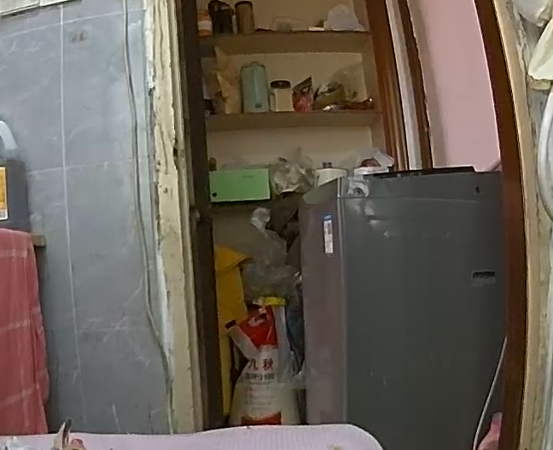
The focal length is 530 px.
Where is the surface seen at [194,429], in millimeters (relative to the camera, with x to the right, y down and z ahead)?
(-147, 368, 889)

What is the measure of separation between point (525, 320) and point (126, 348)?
78.4cm

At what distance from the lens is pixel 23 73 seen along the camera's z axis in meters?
0.894

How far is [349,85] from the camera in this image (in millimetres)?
2315

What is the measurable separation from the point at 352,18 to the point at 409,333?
1567mm

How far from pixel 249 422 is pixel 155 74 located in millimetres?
1282

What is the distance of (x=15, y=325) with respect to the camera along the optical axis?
70.7 cm

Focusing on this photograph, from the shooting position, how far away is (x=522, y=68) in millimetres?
967

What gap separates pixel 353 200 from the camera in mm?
1286

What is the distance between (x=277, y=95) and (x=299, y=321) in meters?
1.004

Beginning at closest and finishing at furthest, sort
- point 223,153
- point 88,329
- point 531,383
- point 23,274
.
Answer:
point 23,274 → point 88,329 → point 531,383 → point 223,153

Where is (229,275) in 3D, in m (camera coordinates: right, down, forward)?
(-0.162, 0.175, 1.820)

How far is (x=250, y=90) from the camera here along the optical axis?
2237mm

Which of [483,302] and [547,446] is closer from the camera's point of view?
[547,446]

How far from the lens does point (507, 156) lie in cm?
105.4

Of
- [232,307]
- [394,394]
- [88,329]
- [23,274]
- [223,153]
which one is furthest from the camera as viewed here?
[223,153]

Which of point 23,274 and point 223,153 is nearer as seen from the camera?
point 23,274

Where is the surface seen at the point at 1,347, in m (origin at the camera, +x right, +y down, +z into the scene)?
(-0.386, 0.159, 0.651)

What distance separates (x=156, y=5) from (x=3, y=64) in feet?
1.013

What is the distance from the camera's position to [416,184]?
1.314 m

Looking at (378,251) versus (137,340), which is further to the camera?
(378,251)

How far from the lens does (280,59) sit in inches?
90.77

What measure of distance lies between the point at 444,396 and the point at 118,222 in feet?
3.066
